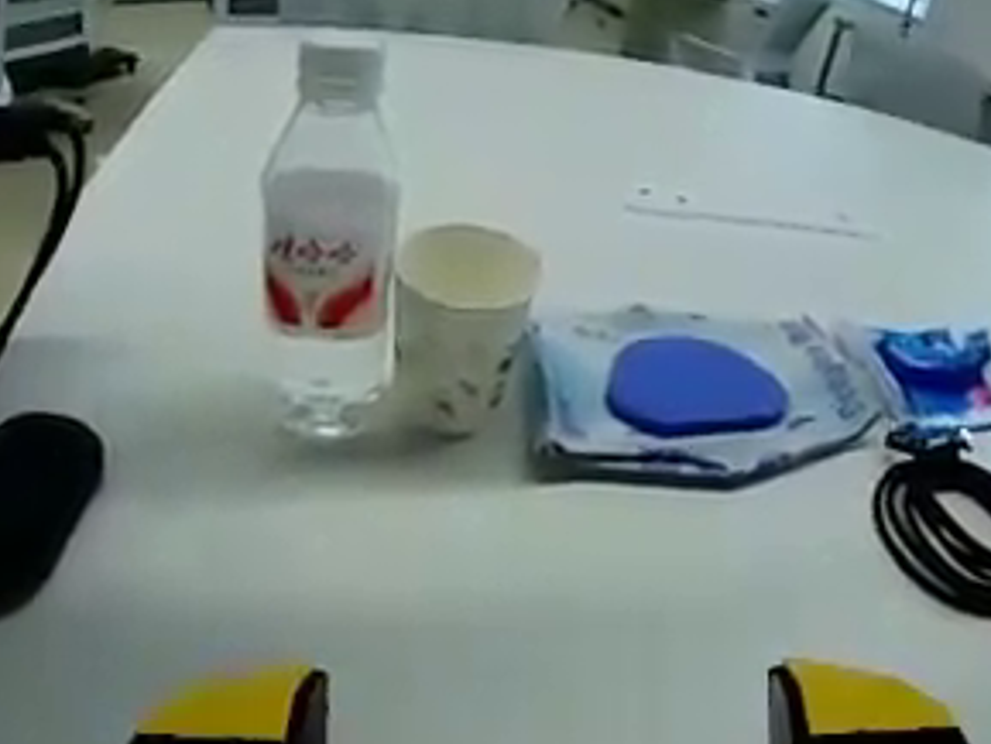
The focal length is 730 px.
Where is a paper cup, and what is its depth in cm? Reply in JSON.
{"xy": [464, 327], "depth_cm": 29.1}
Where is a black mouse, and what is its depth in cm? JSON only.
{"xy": [12, 509], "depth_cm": 21.9}
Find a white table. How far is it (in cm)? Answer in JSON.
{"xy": [564, 673], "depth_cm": 24.6}
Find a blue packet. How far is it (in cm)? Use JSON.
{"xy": [934, 368], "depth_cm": 43.8}
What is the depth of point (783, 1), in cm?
242.7
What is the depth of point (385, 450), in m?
0.320
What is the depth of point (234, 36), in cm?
89.2
